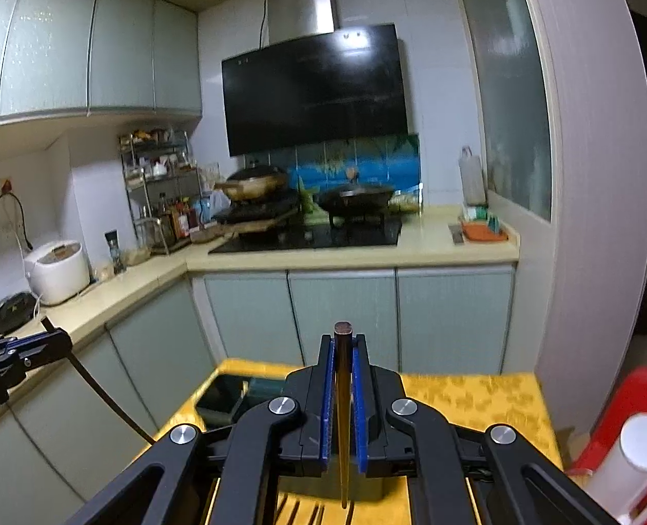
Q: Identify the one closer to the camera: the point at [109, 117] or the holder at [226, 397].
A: The holder at [226, 397]
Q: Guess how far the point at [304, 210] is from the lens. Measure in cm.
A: 157 cm
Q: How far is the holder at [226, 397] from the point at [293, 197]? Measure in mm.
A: 1157 mm
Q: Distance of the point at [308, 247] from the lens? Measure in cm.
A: 111 cm
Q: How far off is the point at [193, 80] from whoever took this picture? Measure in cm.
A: 143 cm
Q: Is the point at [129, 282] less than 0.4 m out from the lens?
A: No
